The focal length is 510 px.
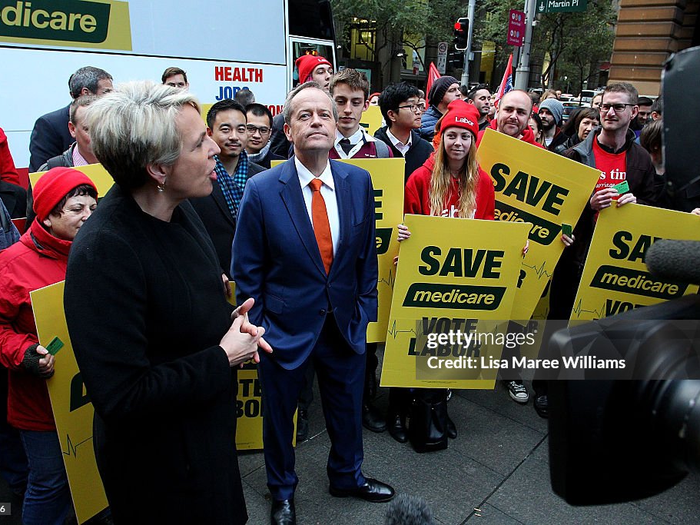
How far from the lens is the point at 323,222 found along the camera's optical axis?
2349 millimetres

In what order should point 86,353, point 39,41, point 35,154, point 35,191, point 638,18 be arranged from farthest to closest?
point 638,18, point 39,41, point 35,154, point 35,191, point 86,353

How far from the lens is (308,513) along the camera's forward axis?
8.55 ft

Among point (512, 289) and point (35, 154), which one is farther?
point (35, 154)

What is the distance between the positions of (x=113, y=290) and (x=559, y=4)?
15298 mm

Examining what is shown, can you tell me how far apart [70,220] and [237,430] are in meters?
1.55

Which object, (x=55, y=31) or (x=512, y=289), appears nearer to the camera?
(x=512, y=289)

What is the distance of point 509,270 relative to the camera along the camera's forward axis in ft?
9.76

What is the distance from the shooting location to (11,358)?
198cm

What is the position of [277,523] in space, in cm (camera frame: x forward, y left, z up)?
(245, 35, -125)

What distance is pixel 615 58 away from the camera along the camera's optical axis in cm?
1667

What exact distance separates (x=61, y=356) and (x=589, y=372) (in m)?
2.00

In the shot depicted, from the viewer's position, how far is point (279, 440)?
8.01ft

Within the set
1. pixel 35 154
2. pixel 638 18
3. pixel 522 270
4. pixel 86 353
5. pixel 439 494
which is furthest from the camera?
pixel 638 18

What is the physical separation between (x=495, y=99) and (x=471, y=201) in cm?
481

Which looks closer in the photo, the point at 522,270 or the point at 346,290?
the point at 346,290

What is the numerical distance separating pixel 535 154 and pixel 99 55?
5076 millimetres

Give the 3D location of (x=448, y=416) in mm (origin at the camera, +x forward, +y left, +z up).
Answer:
(3458, -657, -1029)

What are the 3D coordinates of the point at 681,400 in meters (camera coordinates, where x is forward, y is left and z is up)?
(0.87, -0.55, -0.23)

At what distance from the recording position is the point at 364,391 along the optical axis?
138 inches

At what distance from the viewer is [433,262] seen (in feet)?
9.46

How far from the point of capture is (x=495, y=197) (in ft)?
11.1

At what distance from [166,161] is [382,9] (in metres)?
28.2
